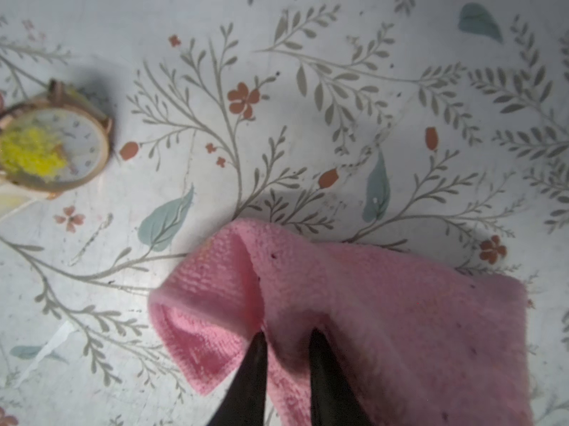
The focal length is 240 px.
Q: How far is the surface at (x=308, y=383) from where the picture was taken, in centimetres? Return JSON.
A: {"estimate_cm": 9.0}
Q: What distance is the surface at (x=71, y=192) from the camera at, in centimetres? Return JSON.
A: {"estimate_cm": 10.2}
Q: Taking depth into account, what's the distance between the surface at (x=308, y=383) and the surface at (x=101, y=56), in centimetres? Return JSON.
A: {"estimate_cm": 14.1}
Q: From this vantage point, how far off is the surface at (x=267, y=147), in centimetres? Return JSON.
A: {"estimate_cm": 10.4}
Q: Taking depth into account, what's the distance between the surface at (x=71, y=192) and the surface at (x=69, y=178), in centimetres? Return JSON.
A: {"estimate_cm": 1.4}
Q: Of the surface at (x=434, y=187) and the surface at (x=69, y=178), which one is farther from the camera? Return JSON.
A: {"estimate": "surface at (x=434, y=187)"}
Q: Find the depth of the surface at (x=261, y=69). (Unit: centimetres) Return JSON.
A: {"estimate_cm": 9.8}
Q: Is the surface at (x=101, y=56) in excess of 5 centimetres from the lens? Return JSON.
A: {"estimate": true}
